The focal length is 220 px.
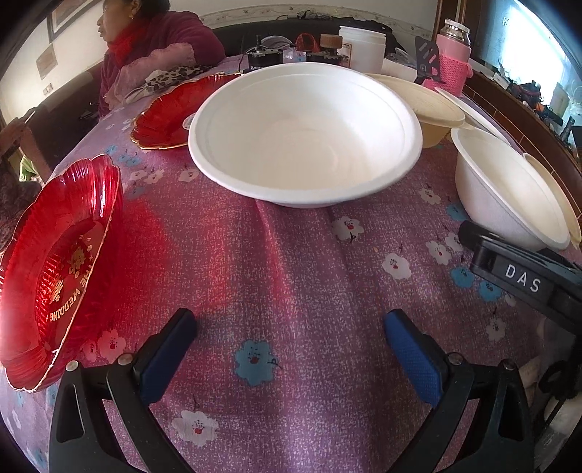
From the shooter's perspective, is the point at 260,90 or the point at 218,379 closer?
the point at 218,379

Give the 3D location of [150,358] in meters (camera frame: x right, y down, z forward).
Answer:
(-0.054, 0.043, 0.065)

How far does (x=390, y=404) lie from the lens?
0.299ft

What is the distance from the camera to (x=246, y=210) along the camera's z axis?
0.16m

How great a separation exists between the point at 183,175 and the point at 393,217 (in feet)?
0.61

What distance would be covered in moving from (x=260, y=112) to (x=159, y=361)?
0.19 meters

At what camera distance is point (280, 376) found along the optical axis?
0.10m

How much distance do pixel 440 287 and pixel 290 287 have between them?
0.340 ft

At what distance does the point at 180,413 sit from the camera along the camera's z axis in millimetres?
88

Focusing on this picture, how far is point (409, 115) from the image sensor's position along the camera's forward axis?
128 mm

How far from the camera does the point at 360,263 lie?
13.9 cm

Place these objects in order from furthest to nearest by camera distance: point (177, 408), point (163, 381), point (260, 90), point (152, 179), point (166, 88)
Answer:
point (166, 88)
point (152, 179)
point (260, 90)
point (177, 408)
point (163, 381)

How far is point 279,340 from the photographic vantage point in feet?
0.37

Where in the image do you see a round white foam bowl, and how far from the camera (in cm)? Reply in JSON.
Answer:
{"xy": [305, 130], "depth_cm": 18.0}

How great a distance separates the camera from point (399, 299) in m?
0.12

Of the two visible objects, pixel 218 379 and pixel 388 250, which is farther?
pixel 388 250

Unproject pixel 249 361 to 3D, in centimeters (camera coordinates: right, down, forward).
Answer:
(-2.2, 6.3, 10.7)

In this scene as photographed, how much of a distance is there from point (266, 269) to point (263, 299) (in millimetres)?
19
